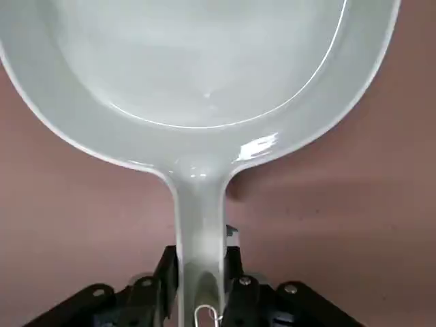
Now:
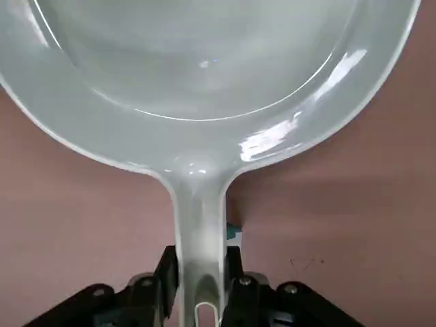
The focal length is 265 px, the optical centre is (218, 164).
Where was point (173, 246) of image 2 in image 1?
on the gripper
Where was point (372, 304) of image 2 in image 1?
[364, 256]
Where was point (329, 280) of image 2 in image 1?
[323, 231]
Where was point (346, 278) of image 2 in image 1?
[339, 230]
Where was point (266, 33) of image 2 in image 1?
out of view
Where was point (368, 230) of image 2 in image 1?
[360, 179]
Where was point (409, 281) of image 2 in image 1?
[399, 231]
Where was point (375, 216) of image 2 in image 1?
[367, 164]
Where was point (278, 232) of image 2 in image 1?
[273, 181]
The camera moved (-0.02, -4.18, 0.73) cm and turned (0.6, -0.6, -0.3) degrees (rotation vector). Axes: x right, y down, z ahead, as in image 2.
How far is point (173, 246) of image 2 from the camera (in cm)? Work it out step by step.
In image 1: it moves with the camera, so can't triangulate
Depth by eye ≈ 14.9 cm
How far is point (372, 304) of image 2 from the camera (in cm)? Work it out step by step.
In image 1: (364, 256)
Lens distortion: small
Without the rotation = (364, 256) rotated by (-0.6, 0.6, 0.3) degrees = (368, 260)
Parallax in y = 260 - 304 = -44 px
Pixels from centre = 260 - 164 = 96 px
Depth = (focal length × move down - pixels from centre × move ahead) / parallax = (265 × (-4.18) - 96 × 0.73) / (-44) = (-1107.7 - 70.08) / (-44) = -1177.78 / (-44) = 26.8 cm
